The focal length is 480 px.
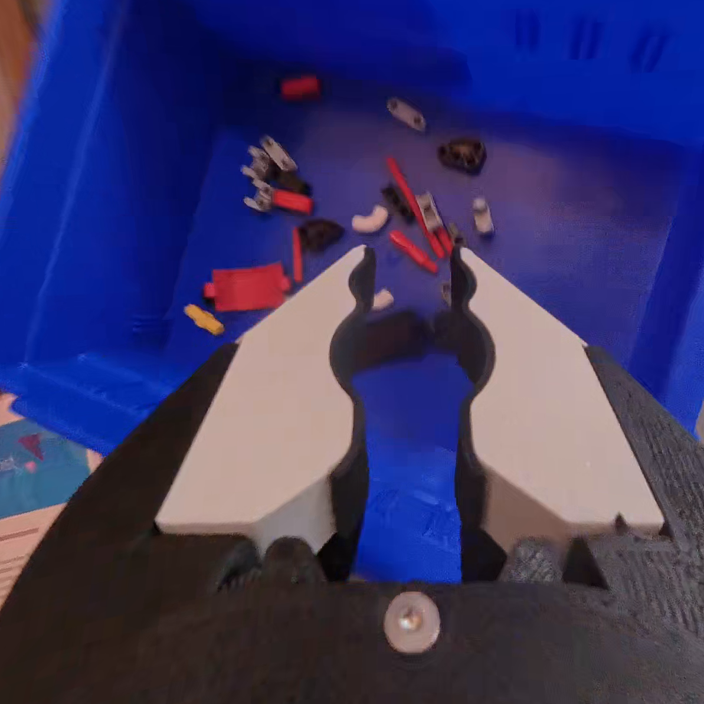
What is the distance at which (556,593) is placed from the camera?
54 mm

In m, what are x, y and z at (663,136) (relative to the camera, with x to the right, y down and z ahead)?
(0.149, -0.103, 0.198)

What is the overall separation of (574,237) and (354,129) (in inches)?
5.30

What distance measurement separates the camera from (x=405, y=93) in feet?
0.802

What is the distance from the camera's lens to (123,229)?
0.867 ft

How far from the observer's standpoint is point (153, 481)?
7.6 centimetres

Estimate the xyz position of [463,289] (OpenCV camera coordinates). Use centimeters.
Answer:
(3.0, -1.7, 12.2)

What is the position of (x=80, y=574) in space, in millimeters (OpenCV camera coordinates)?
(-32, 26, 66)

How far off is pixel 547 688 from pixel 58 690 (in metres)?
0.049

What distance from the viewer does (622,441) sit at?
0.236ft

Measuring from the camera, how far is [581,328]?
221 millimetres

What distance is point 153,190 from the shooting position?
0.882 feet

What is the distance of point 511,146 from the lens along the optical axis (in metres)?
0.226

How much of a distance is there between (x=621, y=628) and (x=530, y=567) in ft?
0.037

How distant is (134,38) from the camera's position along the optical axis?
0.750 feet

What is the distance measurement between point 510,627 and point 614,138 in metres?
0.234
